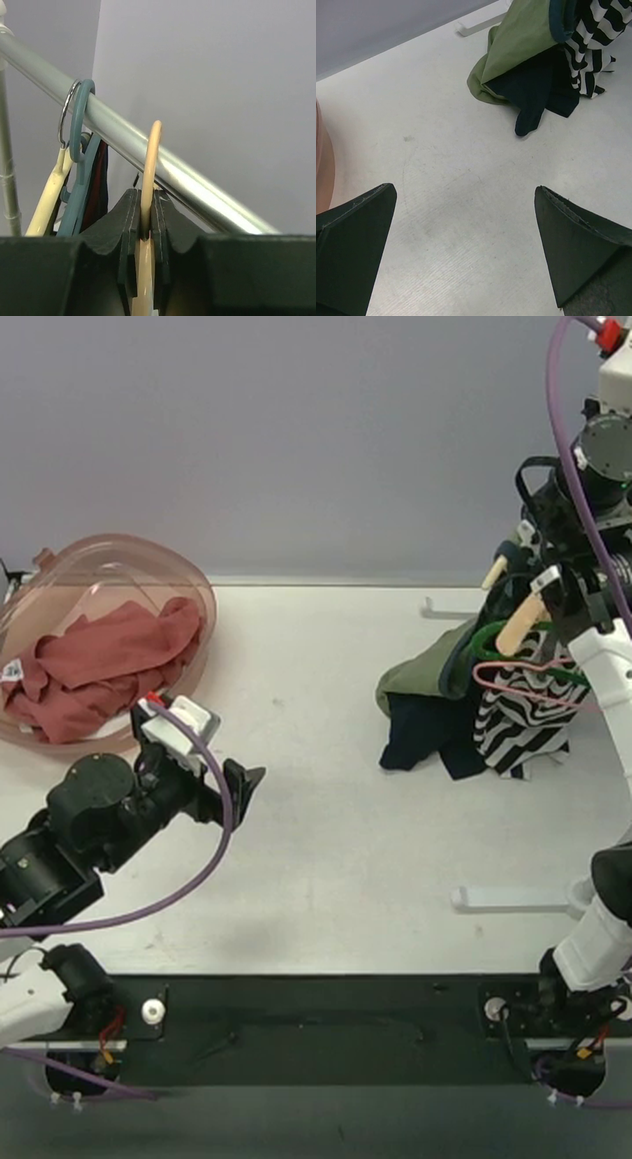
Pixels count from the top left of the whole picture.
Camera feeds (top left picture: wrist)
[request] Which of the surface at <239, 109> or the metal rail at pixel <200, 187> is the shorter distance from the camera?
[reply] the metal rail at pixel <200, 187>
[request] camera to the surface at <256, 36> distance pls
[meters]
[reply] 0.383 meters
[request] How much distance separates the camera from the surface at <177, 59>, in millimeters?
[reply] 469 millimeters
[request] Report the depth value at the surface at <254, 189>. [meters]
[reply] 0.435 meters
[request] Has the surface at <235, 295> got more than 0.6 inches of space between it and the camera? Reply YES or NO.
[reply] YES
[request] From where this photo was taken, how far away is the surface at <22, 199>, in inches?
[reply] 23.9 inches
